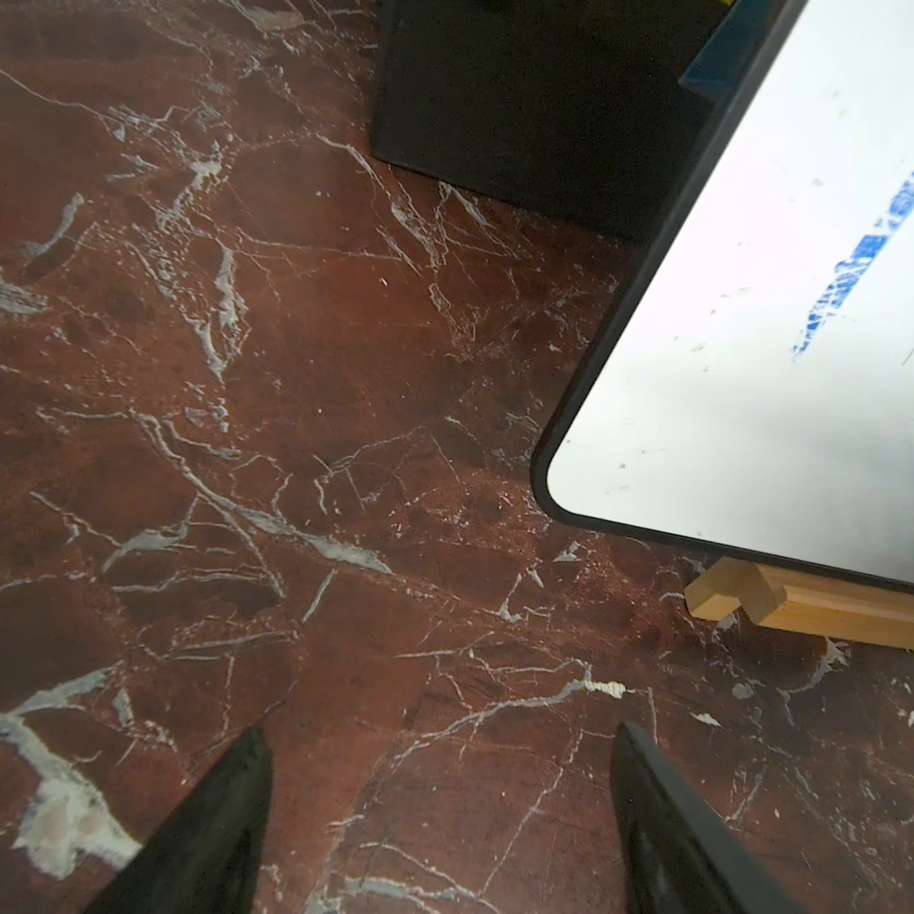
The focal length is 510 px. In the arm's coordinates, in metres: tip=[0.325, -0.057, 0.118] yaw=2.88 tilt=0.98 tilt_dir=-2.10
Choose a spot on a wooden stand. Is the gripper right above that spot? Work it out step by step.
Wooden stand: pixel (793, 601)
Spot straight below the gripper: (331, 737)
Offset right in the image: about 0.161 m
Offset up in the image: about 0.043 m
Image right, in the arm's axes = (cos(yaw), sin(yaw)) = (cos(2.88), sin(2.88)) = (-0.966, 0.259)
Image up, in the arm's axes = (-sin(yaw), cos(yaw)) = (-0.259, -0.966)
Move = offset right * image right + offset up * image up = 0.161 * (-0.966, 0.259) + 0.043 * (-0.259, -0.966) = (-0.167, 0.000) m
Target = tip + move = (0.325, -0.057) + (-0.167, 0.000) = (0.158, -0.057) m
Distance to move = sqrt((-0.167)^2 + 0.000^2) = 0.167 m
Lined up (within 0.02 m)? 0.167 >= 0.02, so no
